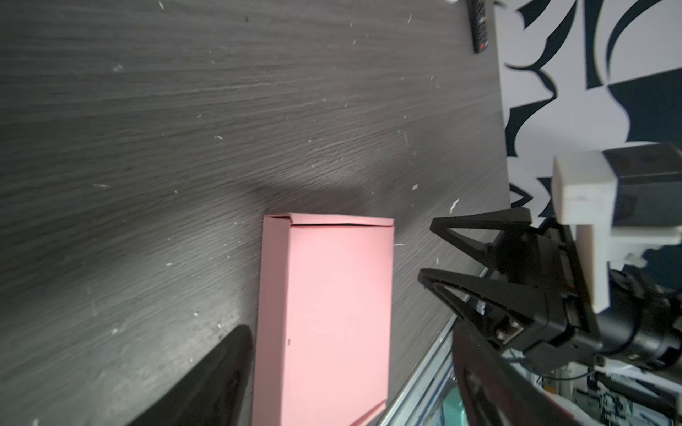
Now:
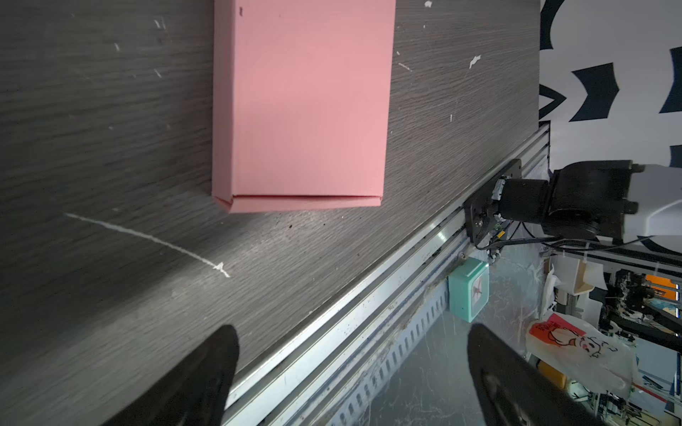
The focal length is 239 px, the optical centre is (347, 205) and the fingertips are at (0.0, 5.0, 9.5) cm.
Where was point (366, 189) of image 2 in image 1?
[374, 400]
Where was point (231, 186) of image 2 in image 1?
out of view
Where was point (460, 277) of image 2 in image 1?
[452, 406]
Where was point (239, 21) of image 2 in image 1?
[288, 348]
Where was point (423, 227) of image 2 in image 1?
[419, 365]
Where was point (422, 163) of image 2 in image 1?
[415, 312]
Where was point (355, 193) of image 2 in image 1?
[367, 409]
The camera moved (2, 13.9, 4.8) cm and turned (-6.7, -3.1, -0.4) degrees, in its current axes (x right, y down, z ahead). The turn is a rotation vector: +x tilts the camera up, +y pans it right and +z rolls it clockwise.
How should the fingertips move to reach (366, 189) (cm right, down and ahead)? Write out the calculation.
In image 1: (374, 400)
Lens distortion: small, but non-square pixels can throw off triangulation
Estimated depth ~ 16.3 cm
Right of the camera = (x - centre x) * depth / focal length = (366 - 347) * 16.3 / 239 = 1.3 cm
Down from the camera = (y - centre y) * depth / focal length = (189 - 205) * 16.3 / 239 = -1.1 cm
Offset = (right, down, depth) - fingertips = (1.3, -1.1, 16.3) - (0.0, 5.0, 9.5) = (1.3, -6.1, 6.8) cm
Between the fingers? no
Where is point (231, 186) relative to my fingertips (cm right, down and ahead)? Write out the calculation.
In image 1: out of view, so can't triangulate
Estimated depth ~ 11.1 cm
Right of the camera = (x - centre x) * depth / focal length = (231 - 347) * 11.1 / 239 = -5.4 cm
Down from the camera = (y - centre y) * depth / focal length = (186 - 205) * 11.1 / 239 = -0.9 cm
Offset = (right, down, depth) - fingertips = (-5.4, -0.9, 11.1) - (0.0, 5.0, 9.5) = (-5.4, -5.9, 1.6) cm
Between the fingers? no
